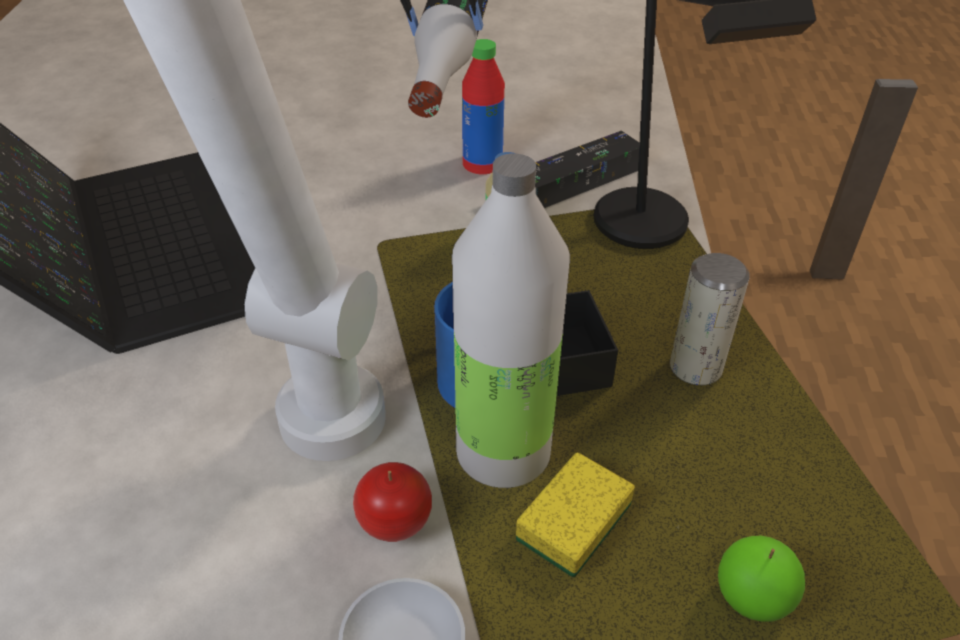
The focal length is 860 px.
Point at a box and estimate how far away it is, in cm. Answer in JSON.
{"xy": [585, 167], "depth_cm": 108.6}
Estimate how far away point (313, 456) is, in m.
0.784
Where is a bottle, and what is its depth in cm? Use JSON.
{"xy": [508, 329], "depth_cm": 63.6}
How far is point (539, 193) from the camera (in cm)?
106.2
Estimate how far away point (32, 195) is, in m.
0.958
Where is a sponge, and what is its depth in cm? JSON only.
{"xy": [574, 514], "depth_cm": 71.5}
